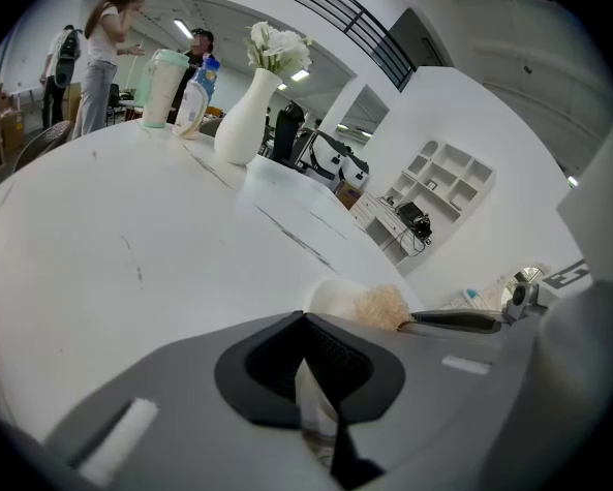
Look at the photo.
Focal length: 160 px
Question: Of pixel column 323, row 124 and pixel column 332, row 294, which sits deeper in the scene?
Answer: Pixel column 323, row 124 is deeper.

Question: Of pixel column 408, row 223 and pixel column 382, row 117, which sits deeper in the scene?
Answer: It's pixel column 382, row 117.

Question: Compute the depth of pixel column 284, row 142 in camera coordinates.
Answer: Approximately 139 centimetres.

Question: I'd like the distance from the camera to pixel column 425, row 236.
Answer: I'd say 140 centimetres.

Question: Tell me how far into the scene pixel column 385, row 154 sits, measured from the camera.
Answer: Roughly 240 centimetres from the viewpoint.

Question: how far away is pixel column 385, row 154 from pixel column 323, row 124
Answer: About 127 centimetres, straight-line.

